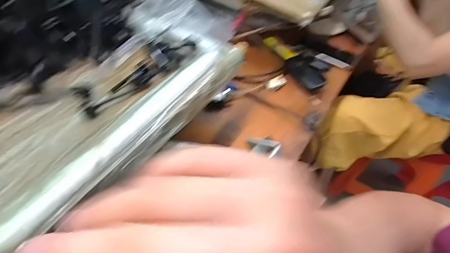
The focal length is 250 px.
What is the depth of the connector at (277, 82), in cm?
55.0
